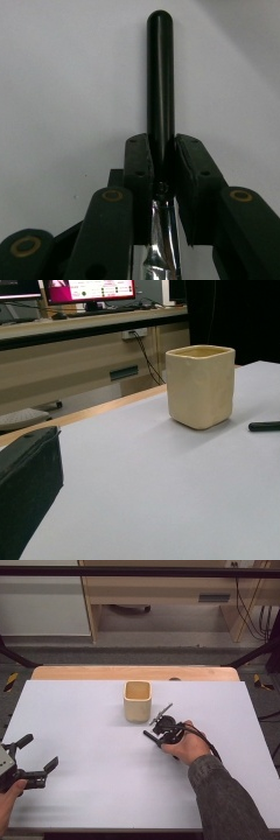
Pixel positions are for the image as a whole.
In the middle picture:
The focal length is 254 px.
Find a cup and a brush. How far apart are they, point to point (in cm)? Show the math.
Cup: pixel (200, 385), depth ≈ 34.1 cm
Brush: pixel (270, 425), depth ≈ 36.2 cm
Offset in the image plane ≈ 11.7 cm
Depth offset = 36.2 - 34.1 = 2.1 cm
Straight-line distance = √(offset in the image plane² + depth offset²) = √(11.7² + 2.1²) = 11.9 cm
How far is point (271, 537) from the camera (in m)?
0.206
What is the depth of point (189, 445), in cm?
34.5
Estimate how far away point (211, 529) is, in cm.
21.8
